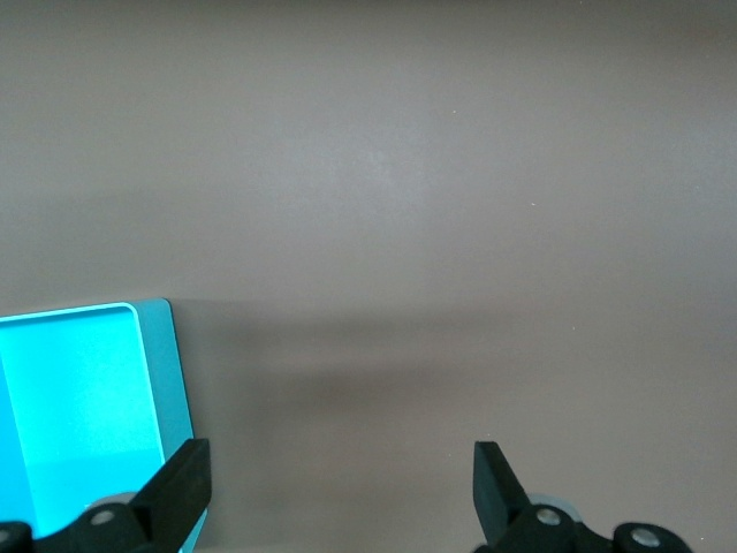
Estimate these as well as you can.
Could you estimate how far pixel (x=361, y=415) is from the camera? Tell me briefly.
Close to 59.2 cm.
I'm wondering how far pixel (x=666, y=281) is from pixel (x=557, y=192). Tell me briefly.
It's about 19.0 cm.
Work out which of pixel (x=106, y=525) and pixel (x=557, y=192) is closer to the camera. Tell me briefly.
Pixel (x=106, y=525) is nearer the lens.
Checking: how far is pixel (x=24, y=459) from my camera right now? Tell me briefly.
It's about 58.1 cm away.
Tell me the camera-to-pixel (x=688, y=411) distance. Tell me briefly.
Roughly 60.6 cm from the viewpoint.
